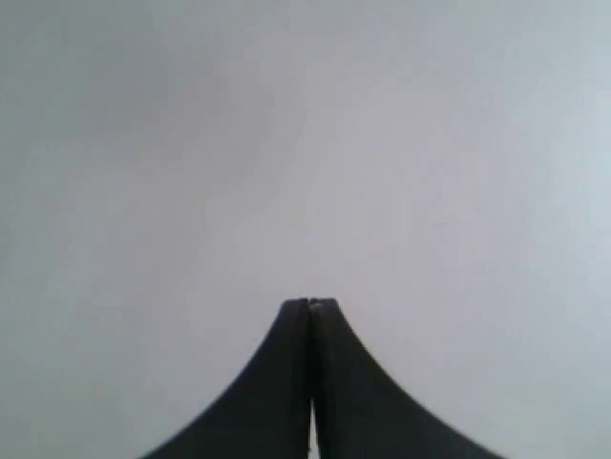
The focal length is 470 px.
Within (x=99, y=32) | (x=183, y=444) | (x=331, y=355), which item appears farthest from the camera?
(x=99, y=32)

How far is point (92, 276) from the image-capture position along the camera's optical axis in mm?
543

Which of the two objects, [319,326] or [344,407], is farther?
[319,326]

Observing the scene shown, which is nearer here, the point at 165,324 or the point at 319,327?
the point at 319,327

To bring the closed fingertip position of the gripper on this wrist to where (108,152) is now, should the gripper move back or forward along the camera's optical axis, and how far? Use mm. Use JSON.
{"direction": "forward", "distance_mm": 418}

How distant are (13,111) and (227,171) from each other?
246mm

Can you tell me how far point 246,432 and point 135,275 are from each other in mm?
517

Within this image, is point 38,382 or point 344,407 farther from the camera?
point 38,382

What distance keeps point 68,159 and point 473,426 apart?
56.3cm

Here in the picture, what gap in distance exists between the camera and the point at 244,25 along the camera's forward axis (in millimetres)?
538

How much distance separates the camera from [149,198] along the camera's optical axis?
54.1 cm

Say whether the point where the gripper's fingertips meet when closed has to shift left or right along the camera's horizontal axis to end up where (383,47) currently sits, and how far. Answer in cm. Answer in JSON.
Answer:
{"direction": "right", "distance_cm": 9.0}

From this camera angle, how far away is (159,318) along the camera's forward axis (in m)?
0.547

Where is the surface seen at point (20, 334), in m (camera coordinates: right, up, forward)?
(-0.323, -0.143, 0.542)

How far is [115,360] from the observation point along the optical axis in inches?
21.53

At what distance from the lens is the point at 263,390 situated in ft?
0.253

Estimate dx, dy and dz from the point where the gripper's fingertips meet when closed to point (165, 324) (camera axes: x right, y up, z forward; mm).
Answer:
(-162, -103, 428)

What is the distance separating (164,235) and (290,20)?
0.286m

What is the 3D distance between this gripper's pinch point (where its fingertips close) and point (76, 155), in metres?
0.499

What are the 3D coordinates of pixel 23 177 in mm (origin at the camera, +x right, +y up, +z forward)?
(-316, 35, 536)

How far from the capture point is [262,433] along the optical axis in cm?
6.4

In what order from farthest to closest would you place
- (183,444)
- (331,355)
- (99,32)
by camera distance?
(99,32) > (331,355) > (183,444)

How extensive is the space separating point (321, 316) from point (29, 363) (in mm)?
563

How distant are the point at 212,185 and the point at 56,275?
0.204 meters

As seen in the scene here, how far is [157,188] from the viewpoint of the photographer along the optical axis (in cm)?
54.1

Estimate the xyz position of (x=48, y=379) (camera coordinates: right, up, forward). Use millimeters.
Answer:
(-293, -196, 545)

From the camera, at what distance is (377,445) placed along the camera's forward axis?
6.1 centimetres
